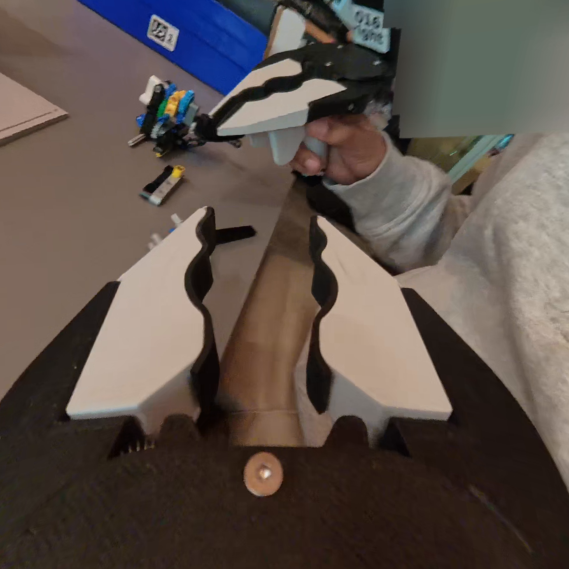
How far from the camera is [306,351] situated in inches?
10.31

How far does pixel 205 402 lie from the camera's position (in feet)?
0.249

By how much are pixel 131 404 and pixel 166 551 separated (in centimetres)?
2.6

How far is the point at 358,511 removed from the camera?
0.167ft

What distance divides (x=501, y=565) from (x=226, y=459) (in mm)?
38

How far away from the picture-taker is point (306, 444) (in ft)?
0.722

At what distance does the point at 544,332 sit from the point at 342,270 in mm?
149

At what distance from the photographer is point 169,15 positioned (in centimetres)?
41.4

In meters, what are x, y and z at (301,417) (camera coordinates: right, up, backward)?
(0.010, -0.084, -0.228)

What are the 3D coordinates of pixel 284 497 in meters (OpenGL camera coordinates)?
(0.000, -0.030, -0.052)

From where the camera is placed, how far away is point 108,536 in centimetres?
4.7

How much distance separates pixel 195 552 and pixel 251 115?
0.222 metres

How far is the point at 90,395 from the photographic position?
2.59 inches

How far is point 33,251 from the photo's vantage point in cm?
17.9

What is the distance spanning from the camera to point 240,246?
281 mm

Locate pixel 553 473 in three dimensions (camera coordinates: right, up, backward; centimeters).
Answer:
(4.4, -3.0, -6.0)

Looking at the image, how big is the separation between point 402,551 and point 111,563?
37mm
